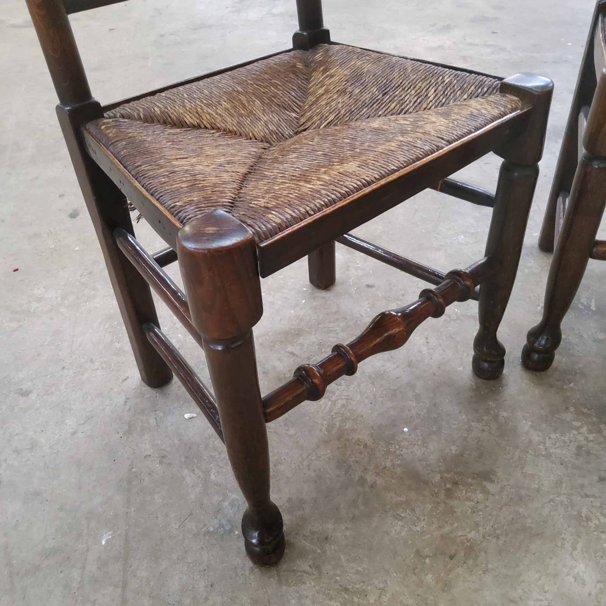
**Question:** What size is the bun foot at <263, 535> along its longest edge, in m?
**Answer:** 0.073 m or so.

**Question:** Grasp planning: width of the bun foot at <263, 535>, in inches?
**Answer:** It's about 1.9 in across.

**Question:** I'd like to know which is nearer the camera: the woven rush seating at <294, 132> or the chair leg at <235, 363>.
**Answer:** That's the chair leg.

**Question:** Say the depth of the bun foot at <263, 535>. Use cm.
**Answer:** 105.1 cm.

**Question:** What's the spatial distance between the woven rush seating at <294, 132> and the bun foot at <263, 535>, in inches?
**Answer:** My estimate is 19.4 in.

